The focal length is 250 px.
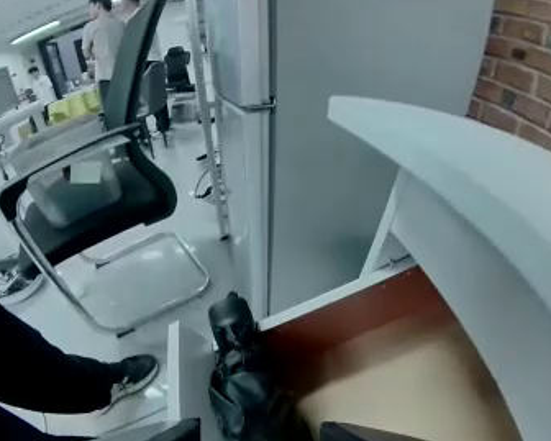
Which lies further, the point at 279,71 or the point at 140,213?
the point at 140,213

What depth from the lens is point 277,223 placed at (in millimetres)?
583

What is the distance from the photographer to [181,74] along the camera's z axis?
2808 millimetres

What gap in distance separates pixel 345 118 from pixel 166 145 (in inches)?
95.32

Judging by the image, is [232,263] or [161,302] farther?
[232,263]

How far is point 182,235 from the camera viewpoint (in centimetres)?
114.5

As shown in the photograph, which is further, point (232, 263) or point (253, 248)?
point (232, 263)

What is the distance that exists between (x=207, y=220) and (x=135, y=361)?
79.3cm

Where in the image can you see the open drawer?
(437, 379)

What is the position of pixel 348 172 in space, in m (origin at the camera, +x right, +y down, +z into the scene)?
(0.162, -0.110, 0.571)

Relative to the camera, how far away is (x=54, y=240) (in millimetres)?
493

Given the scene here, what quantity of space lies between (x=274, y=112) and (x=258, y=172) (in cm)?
11.5

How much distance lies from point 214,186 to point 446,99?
84.8 centimetres

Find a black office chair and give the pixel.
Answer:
(100, 199)

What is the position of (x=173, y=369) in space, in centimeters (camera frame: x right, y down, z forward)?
(-8.8, 12.3, 17.3)

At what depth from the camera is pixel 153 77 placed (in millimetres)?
1484

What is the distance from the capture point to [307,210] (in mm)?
591

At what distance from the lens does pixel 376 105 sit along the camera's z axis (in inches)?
6.37

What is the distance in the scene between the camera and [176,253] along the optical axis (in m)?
1.034
